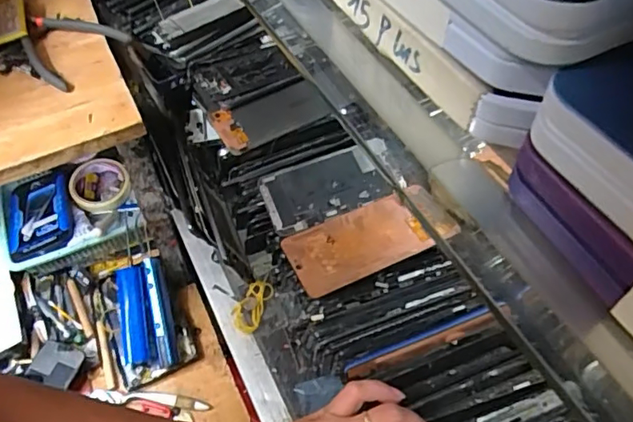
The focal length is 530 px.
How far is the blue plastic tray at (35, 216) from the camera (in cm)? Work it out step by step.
Endpoints: (40, 176), (40, 256)
Physical size ≈ 12.6 cm
Size in the image = 256 − 176 = 80 px
Depth = focal length × physical size / size in the image = 530 × 12.6 / 80 = 83.5 cm
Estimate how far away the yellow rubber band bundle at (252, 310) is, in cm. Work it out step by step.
Endpoints: (264, 280), (241, 332)
Physical size ≈ 5.9 cm
Size in the image = √((264 − 241)² + (332 − 280)²) = 57 px
Depth = focal length × physical size / size in the image = 530 × 5.9 / 57 = 54.9 cm
